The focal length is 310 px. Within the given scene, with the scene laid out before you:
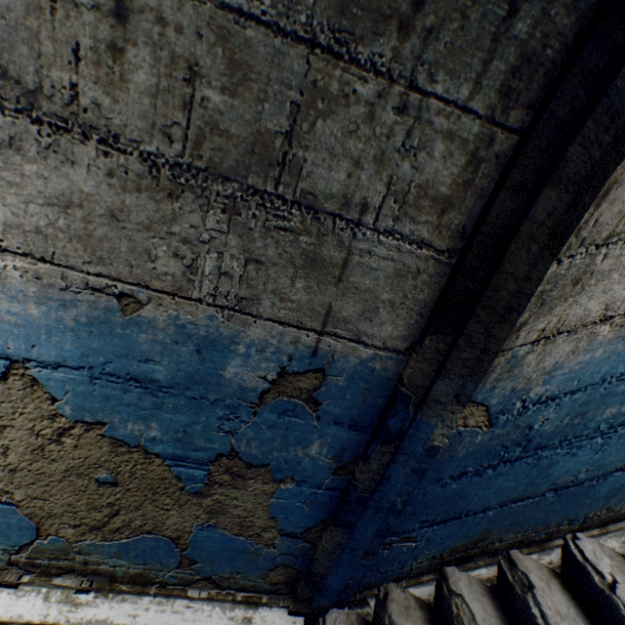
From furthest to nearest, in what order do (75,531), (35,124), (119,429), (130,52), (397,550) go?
(397,550) > (75,531) > (119,429) > (35,124) > (130,52)

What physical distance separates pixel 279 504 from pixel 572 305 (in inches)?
50.8

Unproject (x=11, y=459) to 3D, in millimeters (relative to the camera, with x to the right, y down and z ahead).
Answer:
(-1049, 512, 1088)

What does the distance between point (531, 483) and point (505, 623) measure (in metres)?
0.63

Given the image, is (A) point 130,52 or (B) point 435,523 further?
(B) point 435,523

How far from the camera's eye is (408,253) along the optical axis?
0.90 meters

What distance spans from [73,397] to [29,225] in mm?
544

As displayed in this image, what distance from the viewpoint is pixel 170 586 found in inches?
56.3

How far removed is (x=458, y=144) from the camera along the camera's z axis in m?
0.79

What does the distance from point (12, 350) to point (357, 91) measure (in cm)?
120

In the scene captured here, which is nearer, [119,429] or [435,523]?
[119,429]

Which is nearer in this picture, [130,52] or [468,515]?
[130,52]

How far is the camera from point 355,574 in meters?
1.43

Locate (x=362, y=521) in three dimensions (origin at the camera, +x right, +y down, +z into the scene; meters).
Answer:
(0.20, 0.84, 1.26)

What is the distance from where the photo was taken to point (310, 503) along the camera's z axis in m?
1.28

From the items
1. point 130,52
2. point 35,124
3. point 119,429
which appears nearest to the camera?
point 130,52

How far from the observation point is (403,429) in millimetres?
1111

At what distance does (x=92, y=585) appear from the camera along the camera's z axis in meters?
1.36

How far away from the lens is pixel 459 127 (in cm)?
77

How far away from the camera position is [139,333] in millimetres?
940

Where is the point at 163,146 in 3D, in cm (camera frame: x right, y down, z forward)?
(-36, -40, 76)

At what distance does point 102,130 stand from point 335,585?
190cm

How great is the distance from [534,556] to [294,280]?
179 centimetres
